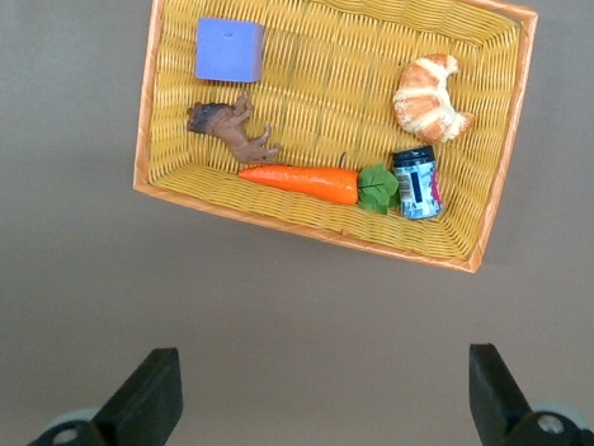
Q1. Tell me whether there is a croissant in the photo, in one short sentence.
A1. Yes, there is a croissant.

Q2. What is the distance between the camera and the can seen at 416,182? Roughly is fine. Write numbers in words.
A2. Twenty-one inches.

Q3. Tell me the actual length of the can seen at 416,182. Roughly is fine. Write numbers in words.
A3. Three inches.

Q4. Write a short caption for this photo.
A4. Assorted items in a yellow wicker basket

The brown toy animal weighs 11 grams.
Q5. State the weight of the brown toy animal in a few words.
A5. 11 grams

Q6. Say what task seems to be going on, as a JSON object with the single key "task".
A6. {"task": "picking items from or placing items into a basket"}

